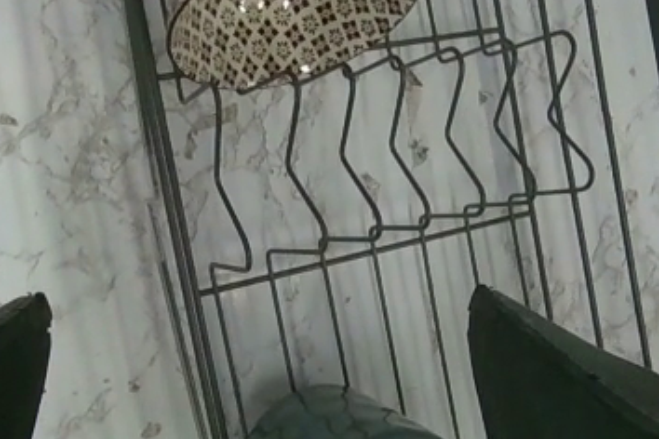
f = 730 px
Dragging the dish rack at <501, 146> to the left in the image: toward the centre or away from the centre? toward the centre
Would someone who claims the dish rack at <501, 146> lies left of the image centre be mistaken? yes
